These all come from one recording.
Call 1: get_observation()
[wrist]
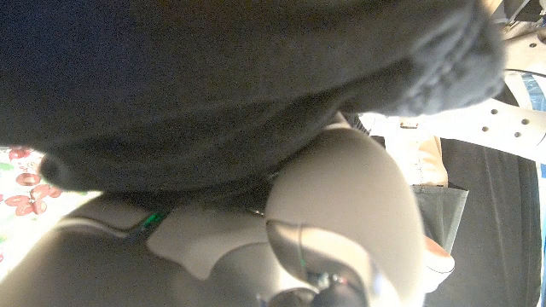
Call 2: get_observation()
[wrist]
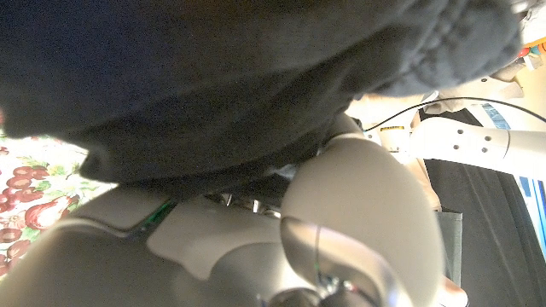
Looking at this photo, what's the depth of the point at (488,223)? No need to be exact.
1.3 m

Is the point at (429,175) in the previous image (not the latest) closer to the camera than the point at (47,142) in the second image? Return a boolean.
false

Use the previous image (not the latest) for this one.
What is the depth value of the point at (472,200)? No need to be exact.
1.3 m

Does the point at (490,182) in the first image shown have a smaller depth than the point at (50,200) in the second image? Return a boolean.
false

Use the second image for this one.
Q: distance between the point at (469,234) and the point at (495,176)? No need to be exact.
0.4 m

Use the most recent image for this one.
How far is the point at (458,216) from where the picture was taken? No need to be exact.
1.0 m

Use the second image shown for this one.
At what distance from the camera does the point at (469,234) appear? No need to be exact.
1.3 m

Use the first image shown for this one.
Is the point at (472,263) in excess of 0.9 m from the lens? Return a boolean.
true

